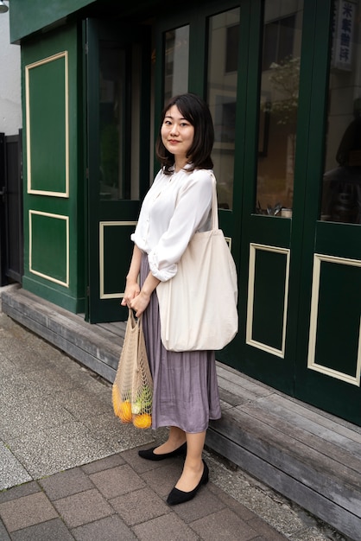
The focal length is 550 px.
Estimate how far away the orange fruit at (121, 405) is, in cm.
279.5
